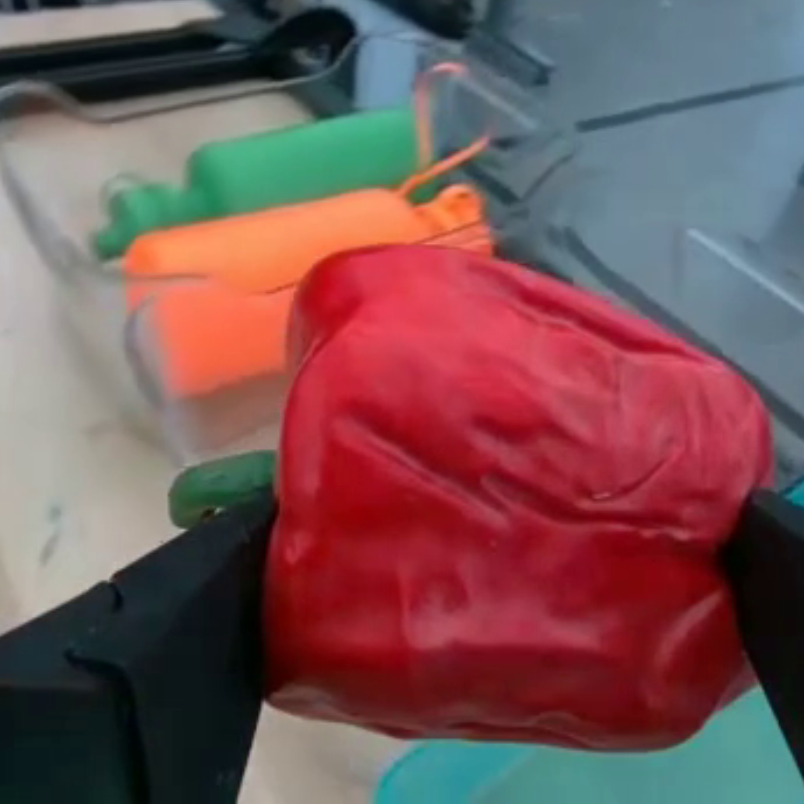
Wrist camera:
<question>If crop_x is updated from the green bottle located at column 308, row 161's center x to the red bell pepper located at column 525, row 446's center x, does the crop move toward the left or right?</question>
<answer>right</answer>
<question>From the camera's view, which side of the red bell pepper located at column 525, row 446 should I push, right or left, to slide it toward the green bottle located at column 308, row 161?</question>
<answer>right</answer>
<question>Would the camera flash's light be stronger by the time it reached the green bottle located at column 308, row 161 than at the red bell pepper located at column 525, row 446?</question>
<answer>no</answer>
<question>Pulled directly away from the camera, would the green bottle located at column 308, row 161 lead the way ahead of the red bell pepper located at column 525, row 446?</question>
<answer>yes</answer>
